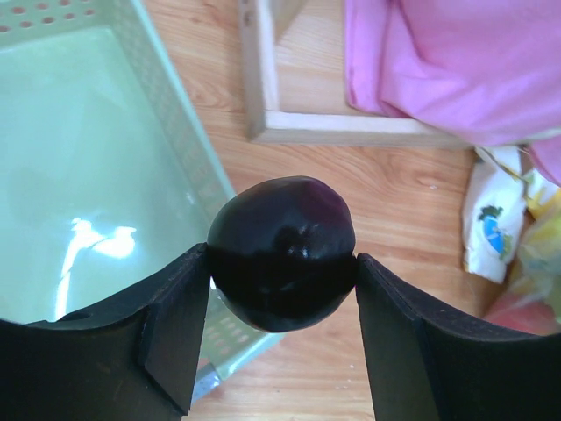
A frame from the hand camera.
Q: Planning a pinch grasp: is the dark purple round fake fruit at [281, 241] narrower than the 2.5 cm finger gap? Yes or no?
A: No
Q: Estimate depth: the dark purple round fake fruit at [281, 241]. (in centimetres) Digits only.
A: 11.7
